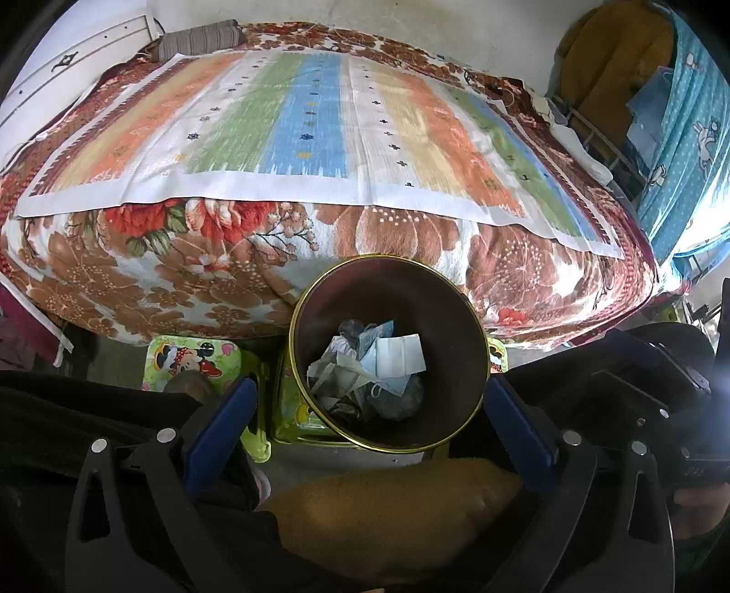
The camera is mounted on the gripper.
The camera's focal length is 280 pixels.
Query: camera to the striped cloth seen at (310, 122) distance pls
Result: 40.4cm
Query: Estimate the camera's range to the floral blanket seen at (410, 241).
Result: 35.1cm
Query: Kindly provide the distance between the brown cushion seen at (388, 507) and the floral blanket seen at (410, 241).
Result: 32.3cm
Query: I want to know how far the brown cushion seen at (388, 507) is from the camera.
Result: 24.9cm
Query: I'd like the distance from the camera to the spot at pixel (249, 294).
Result: 40.0cm
